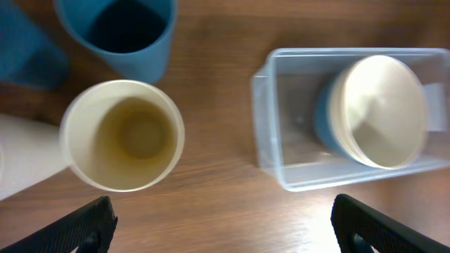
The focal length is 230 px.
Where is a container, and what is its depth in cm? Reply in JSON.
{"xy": [306, 168], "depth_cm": 40.0}
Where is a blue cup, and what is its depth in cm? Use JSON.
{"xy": [122, 28], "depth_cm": 29.1}
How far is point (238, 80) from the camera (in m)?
0.384
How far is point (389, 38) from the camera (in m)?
0.460
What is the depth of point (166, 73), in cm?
35.7
